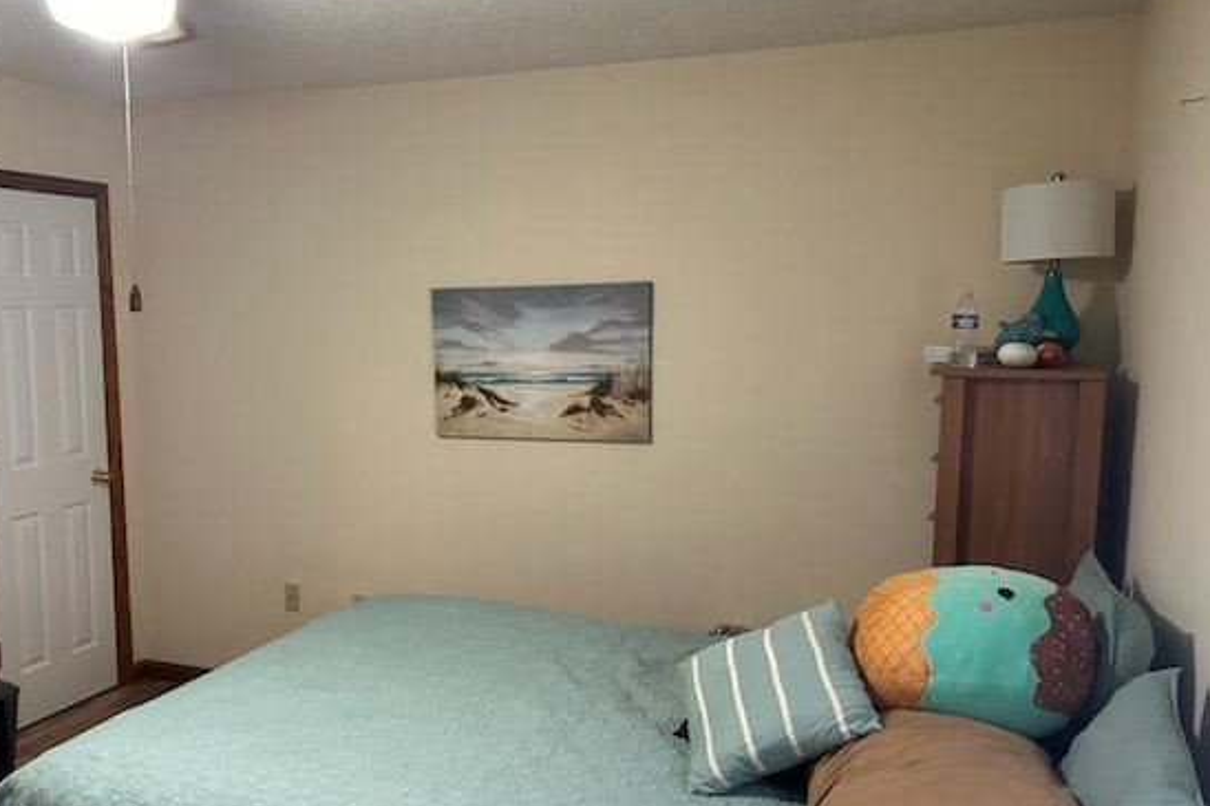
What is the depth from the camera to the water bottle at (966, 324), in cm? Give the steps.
Edges: (965, 291), (965, 367)
True size across the view ≈ 24.1 cm
Size in pixels = 367 − 291 = 76 px
Focal length ≈ 990 px
Depth = focal length × true size ÷ size in pixels = 990 × 24.1 ÷ 76 = 313.9 cm
